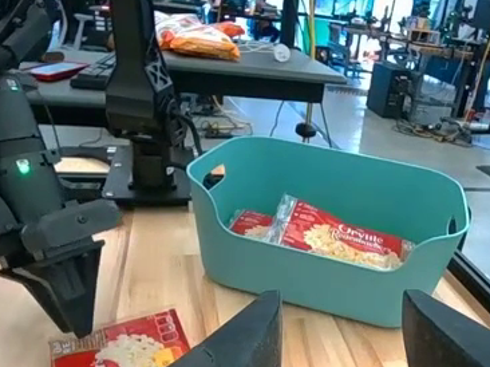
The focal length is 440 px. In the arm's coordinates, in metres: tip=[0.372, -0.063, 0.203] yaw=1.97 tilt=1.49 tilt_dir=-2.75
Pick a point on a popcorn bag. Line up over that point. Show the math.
Popcorn bag: pixel (105, 362)
Where the gripper would land: below the picture
Offset right in the picture ≈ -0.148 m
Offset up in the picture ≈ 0.179 m
Picture right, in the arm's axes = (cos(yaw), sin(yaw)) = (cos(1.97), sin(1.97)) = (-0.389, 0.921)
Picture up, in the arm's axes = (-sin(yaw), cos(yaw)) = (-0.921, -0.389)
Move = offset right × picture right + offset up × picture up = -0.148 × (-0.389, 0.921) + 0.179 × (-0.921, -0.389) = (-0.107, -0.206) m
Goal = tip + move = (0.372, -0.063) + (-0.107, -0.206) = (0.265, -0.269) m
Length of the move = √((-0.107)² + (-0.206)²) = 0.232 m
Lined up to begin with (within 0.02 m)? 0.232 ≥ 0.02, so no
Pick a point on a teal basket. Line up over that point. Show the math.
Teal basket: pixel (394, 197)
Where the gripper would land: below the picture
Offset right in the picture ≈ 0.111 m
Offset up in the picture ≈ 0.410 m
Picture right, in the arm's axes = (cos(yaw), sin(yaw)) = (cos(1.97), sin(1.97)) = (-0.389, 0.921)
Picture up, in the arm's axes = (-sin(yaw), cos(yaw)) = (-0.921, -0.389)
Move = offset right × picture right + offset up × picture up = 0.111 × (-0.389, 0.921) + 0.410 × (-0.921, -0.389) = (-0.421, -0.057) m
Goal = tip + move = (0.372, -0.063) + (-0.421, -0.057) = (-0.049, -0.120) m
Length of the move = √((-0.421)² + (-0.057)²) = 0.425 m
Lined up to begin with (within 0.02 m)? 0.425 ≥ 0.02, so no
